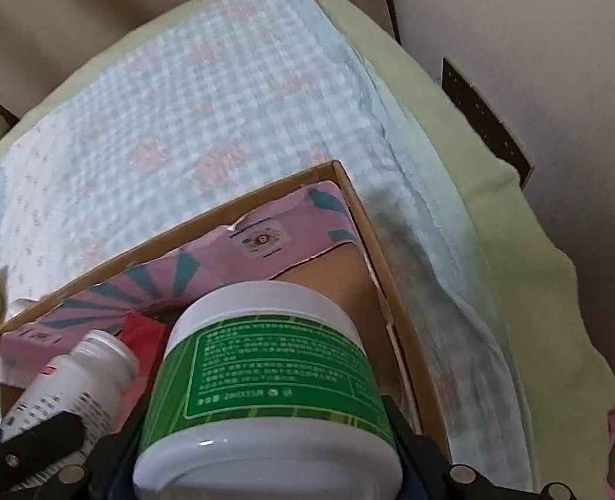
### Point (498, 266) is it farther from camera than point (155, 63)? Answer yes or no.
no

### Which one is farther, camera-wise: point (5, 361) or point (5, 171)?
point (5, 171)

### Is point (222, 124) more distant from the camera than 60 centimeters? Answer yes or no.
no

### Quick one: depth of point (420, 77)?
33.4 centimeters

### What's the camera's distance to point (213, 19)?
40.7 centimeters

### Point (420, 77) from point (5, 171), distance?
64.5 centimeters

